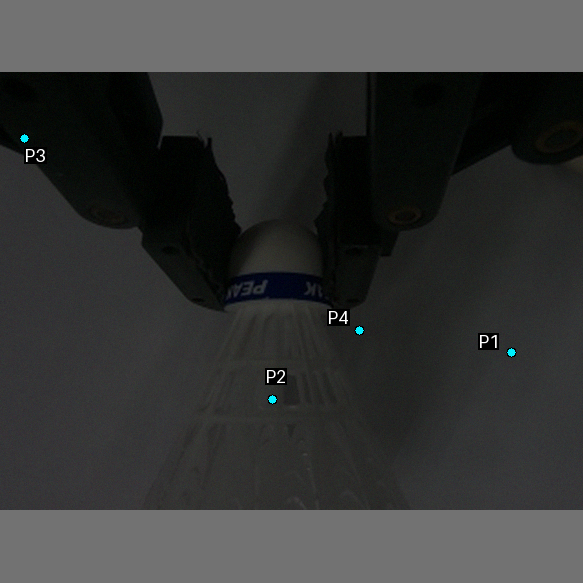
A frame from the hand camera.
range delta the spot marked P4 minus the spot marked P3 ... 8.4 cm
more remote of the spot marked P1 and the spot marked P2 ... The spot marked P1
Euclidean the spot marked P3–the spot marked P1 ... 14.5 cm
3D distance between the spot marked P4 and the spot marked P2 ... 6.8 cm
